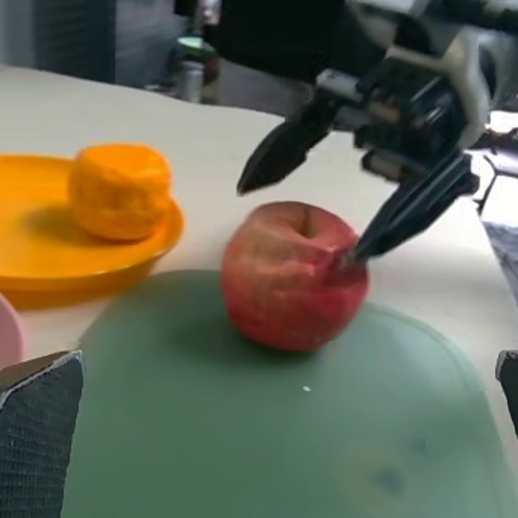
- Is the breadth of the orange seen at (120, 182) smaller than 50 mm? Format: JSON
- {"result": false}
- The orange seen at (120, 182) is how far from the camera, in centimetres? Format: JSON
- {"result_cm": 36.6}
